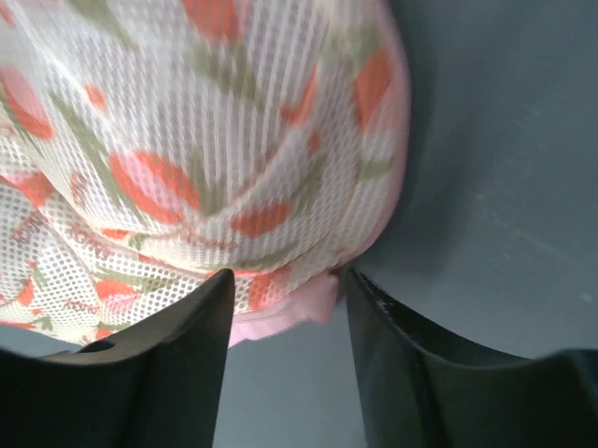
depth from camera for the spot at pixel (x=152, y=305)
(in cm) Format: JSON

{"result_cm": 14.9}

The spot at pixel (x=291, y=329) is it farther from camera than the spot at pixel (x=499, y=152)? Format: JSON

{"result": true}

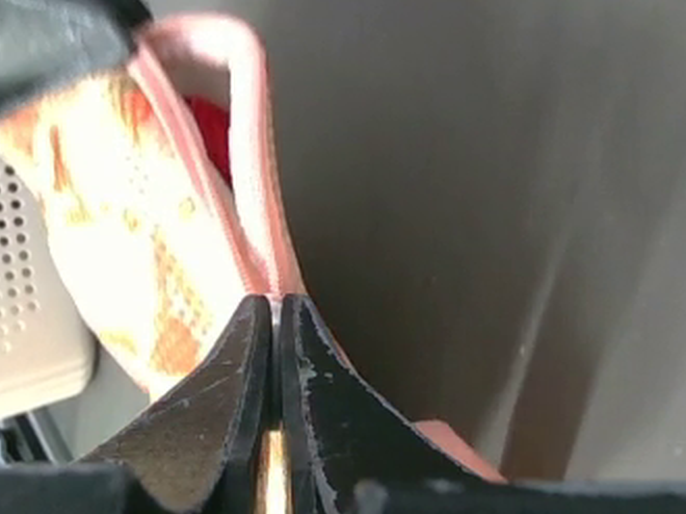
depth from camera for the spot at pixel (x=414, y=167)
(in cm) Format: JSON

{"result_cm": 25.4}

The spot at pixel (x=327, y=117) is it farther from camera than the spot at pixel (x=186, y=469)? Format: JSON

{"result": true}

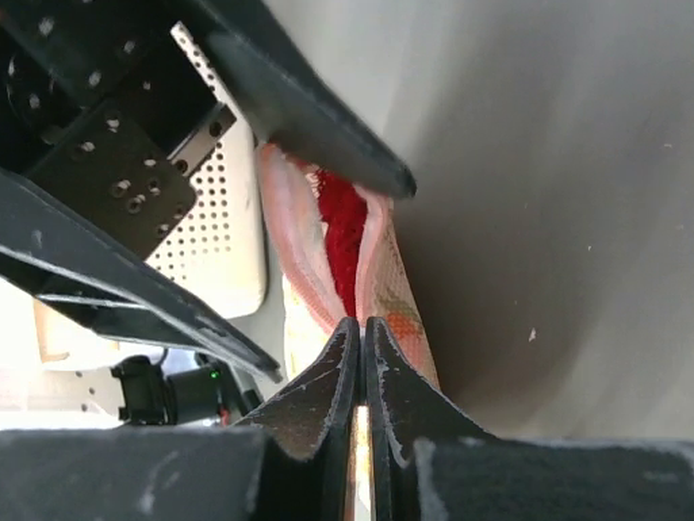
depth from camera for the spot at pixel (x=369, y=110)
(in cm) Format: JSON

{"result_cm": 33.6}

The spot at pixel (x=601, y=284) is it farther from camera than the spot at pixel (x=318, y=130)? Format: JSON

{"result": true}

